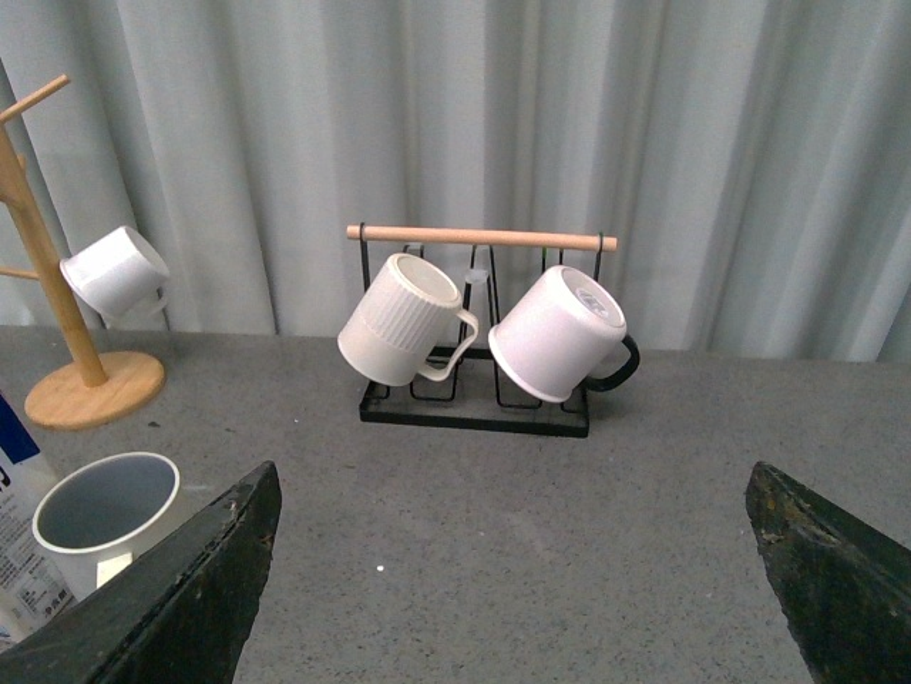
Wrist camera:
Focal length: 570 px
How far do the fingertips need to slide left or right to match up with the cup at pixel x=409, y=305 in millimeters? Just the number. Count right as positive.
-48
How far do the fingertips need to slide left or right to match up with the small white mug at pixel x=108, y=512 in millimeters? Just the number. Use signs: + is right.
-236
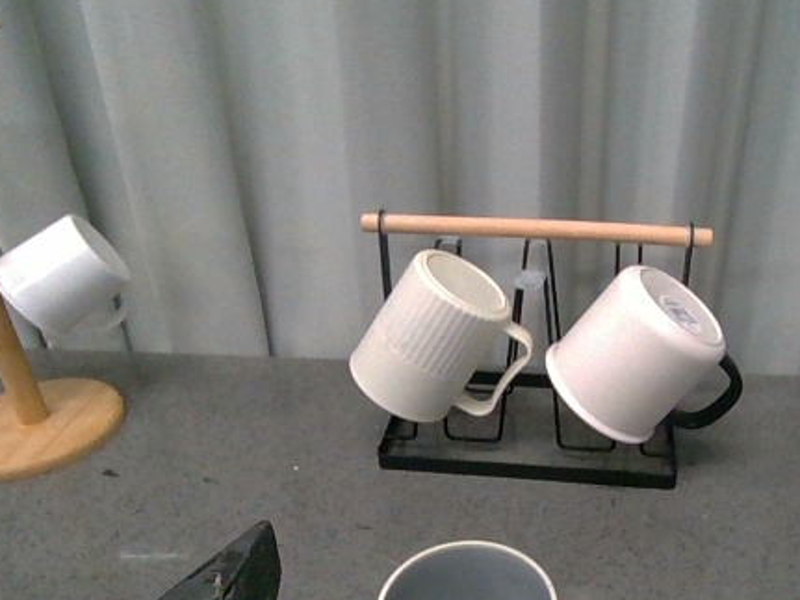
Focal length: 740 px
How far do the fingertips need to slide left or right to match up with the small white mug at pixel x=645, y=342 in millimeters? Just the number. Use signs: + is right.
76
